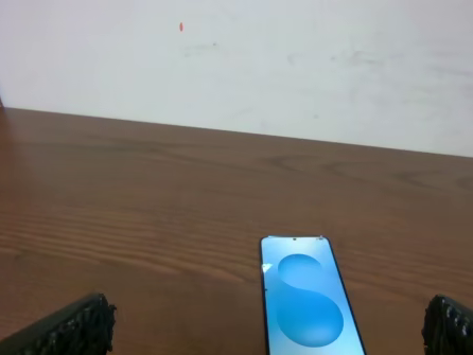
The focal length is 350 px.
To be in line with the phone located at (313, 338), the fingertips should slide 3.3 cm to the right.
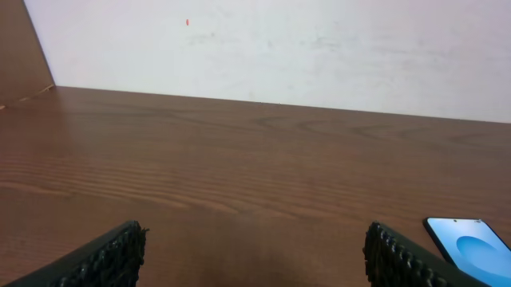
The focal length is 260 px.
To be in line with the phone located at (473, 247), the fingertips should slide 24.2 cm to the right.
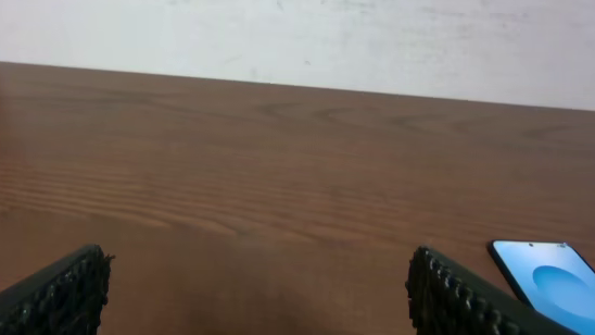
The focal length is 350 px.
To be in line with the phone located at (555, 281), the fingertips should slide 24.2 cm to the right.
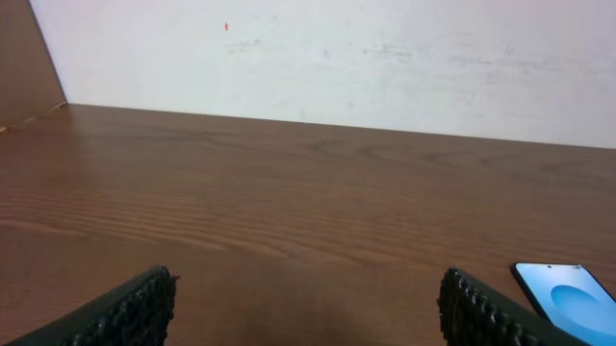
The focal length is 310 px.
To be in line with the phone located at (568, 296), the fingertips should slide 24.2 cm to the right.
